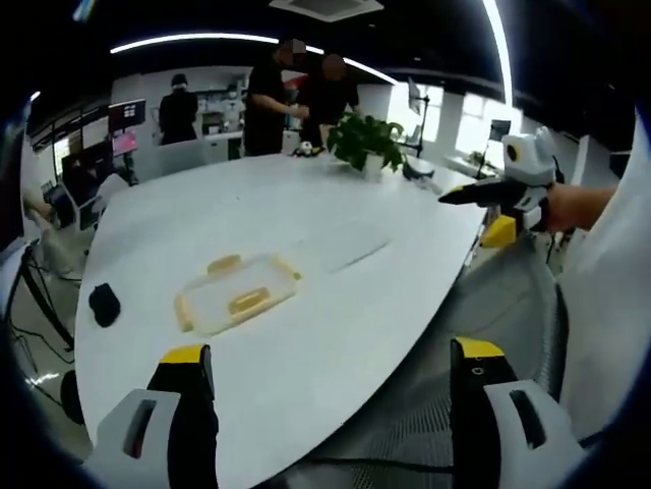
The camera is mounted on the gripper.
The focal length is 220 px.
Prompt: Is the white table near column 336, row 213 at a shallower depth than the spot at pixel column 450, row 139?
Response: yes

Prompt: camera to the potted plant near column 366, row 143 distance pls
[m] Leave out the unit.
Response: 0.804

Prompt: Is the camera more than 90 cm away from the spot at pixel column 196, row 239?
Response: no

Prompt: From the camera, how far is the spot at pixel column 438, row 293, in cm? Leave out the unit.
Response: 34.9

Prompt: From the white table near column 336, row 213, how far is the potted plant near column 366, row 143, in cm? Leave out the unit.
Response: 42.3

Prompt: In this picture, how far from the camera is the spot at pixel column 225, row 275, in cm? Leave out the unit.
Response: 33.4

